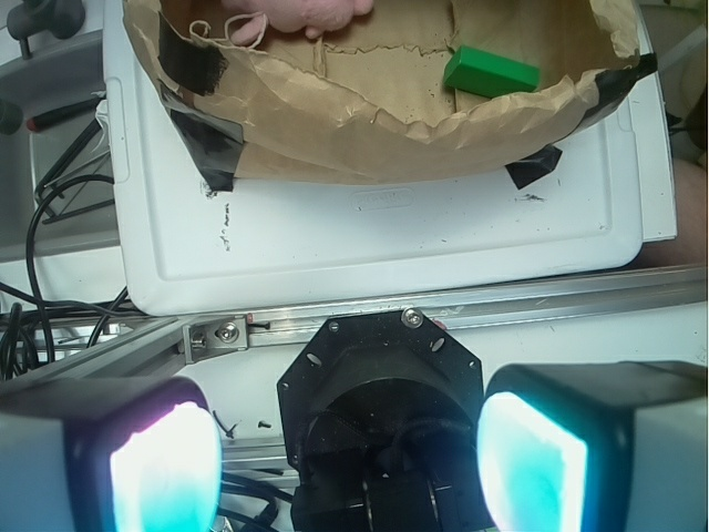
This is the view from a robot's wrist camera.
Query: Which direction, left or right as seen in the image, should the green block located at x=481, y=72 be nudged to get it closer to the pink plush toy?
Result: left
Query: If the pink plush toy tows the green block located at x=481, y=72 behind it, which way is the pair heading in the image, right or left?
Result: left
